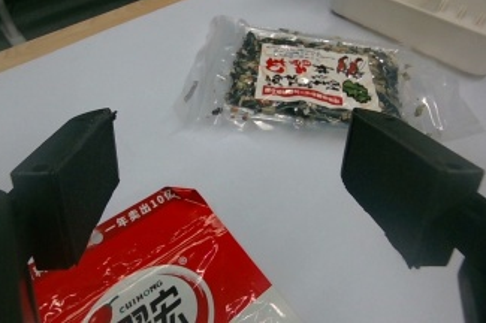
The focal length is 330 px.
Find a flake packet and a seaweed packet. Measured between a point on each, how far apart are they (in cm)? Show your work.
Flake packet: pixel (165, 269), depth ≈ 21.5 cm
Seaweed packet: pixel (271, 78), depth ≈ 33.5 cm
Gap across the image ≈ 17.8 cm
Depth gap = 33.5 - 21.5 = 12.0 cm
Total distance = √(gap across the image² + depth gap²) = √(17.8² + 12.0²) = 21.5 cm
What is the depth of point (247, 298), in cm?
20.8
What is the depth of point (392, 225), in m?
0.085
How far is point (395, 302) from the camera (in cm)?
21.2
